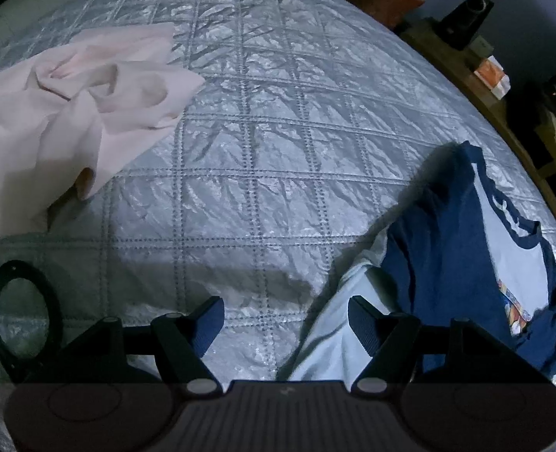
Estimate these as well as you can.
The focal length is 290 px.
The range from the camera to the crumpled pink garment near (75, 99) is 14.7 cm.
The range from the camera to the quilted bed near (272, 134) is 22.0 cm.
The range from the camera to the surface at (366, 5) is 63.6 cm.
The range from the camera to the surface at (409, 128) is 26.8 cm.
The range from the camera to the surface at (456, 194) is 22.7 cm.
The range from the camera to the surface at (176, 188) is 18.7 cm.
